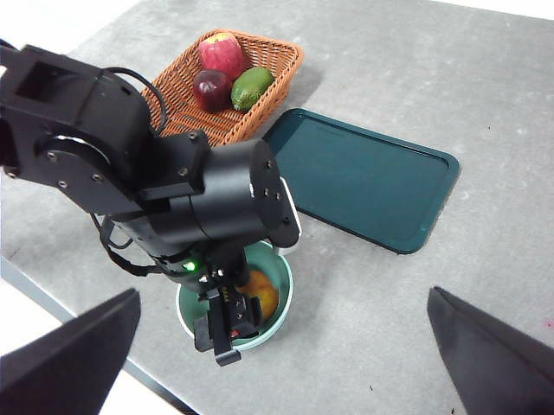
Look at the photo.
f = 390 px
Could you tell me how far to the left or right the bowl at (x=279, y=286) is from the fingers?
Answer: Approximately 0.005 metres left.
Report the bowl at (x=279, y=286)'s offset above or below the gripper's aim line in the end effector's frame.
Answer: You'd move 0.157 metres down.
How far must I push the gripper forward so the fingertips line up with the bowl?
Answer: The bowl: 0.250 metres.
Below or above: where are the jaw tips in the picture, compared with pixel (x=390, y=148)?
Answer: In the picture, the jaw tips are below pixel (x=390, y=148).
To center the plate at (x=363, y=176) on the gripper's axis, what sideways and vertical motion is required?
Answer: Move 0.106 metres right and 0.079 metres down.
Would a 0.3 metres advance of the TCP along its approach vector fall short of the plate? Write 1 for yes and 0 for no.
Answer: 1
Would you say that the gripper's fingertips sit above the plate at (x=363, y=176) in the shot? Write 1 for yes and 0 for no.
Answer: 0.
